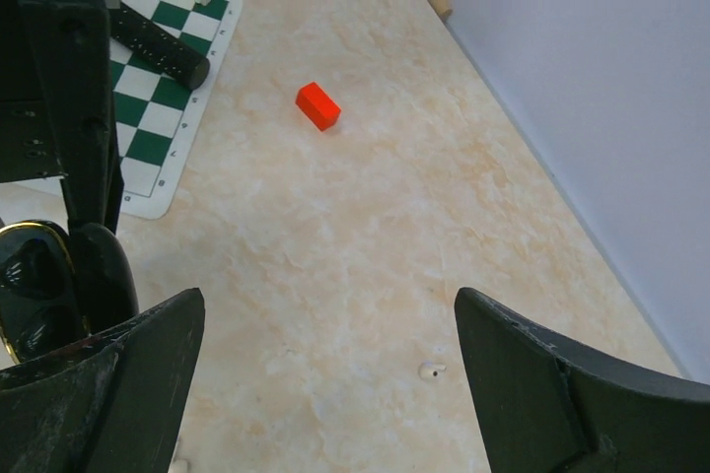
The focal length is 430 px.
From the fingertips, the distance to the case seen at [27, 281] comes to 0.094 m.
